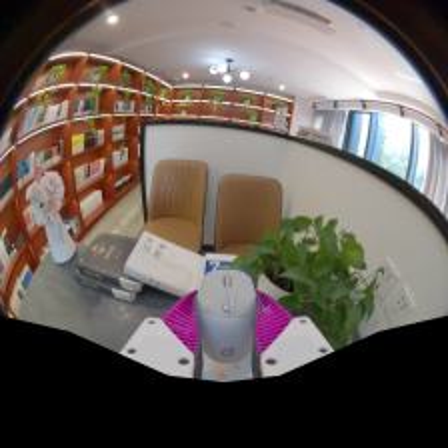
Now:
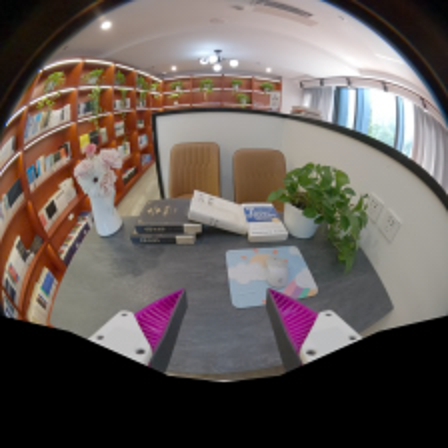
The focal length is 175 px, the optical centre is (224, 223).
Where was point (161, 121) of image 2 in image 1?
[150, 131]
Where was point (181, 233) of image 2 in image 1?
[117, 286]
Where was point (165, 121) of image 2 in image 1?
[154, 131]
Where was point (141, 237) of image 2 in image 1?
[82, 278]
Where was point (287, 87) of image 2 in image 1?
[299, 107]
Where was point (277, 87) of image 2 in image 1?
[288, 106]
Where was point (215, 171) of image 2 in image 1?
[200, 195]
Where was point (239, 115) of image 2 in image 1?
[236, 131]
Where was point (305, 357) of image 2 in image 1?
on the gripper
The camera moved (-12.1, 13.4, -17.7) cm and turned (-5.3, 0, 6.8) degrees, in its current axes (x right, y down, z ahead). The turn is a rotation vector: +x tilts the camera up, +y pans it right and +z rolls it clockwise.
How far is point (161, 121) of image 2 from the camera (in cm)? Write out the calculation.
Same point in image 1: (150, 131)
Lens distortion: too large to triangulate
Estimated depth ~ 123.7 cm
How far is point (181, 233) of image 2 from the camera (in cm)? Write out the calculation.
Same point in image 1: (117, 286)
Lens distortion: too large to triangulate
Estimated depth ~ 57.8 cm
